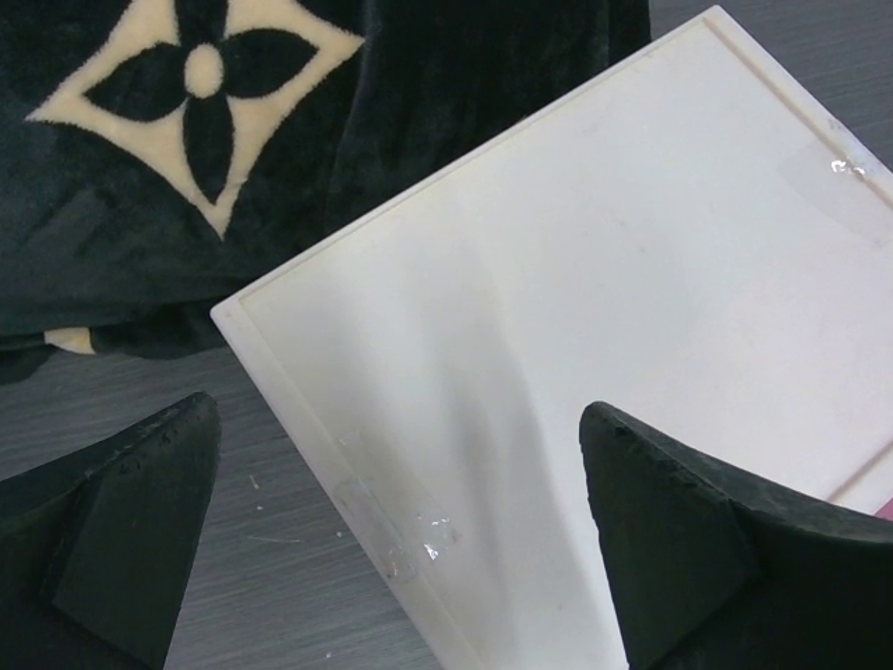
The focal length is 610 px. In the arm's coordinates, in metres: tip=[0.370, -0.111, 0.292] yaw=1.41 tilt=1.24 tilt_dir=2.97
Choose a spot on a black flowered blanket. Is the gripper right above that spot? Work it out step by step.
Black flowered blanket: at (87, 154)
Where the gripper would land: (392, 439)
Error right in the image ≈ -0.147 m
Error up in the image ≈ 0.149 m
Image right, in the arm's axes = (cos(yaw), sin(yaw)) = (cos(1.41), sin(1.41)) = (0.160, 0.987)
Image up, in the arm's axes = (-sin(yaw), cos(yaw)) = (-0.987, 0.160)
Move = error right * image right + error up * image up = -0.147 * (0.160, 0.987) + 0.149 * (-0.987, 0.160) = (-0.171, -0.121) m
Target = tip + move = (0.370, -0.111) + (-0.171, -0.121) = (0.199, -0.232) m
Distance to move = sqrt((-0.171)^2 + (-0.121)^2) = 0.209 m
Lined up (within 0.02 m)? 0.209 >= 0.02, so no
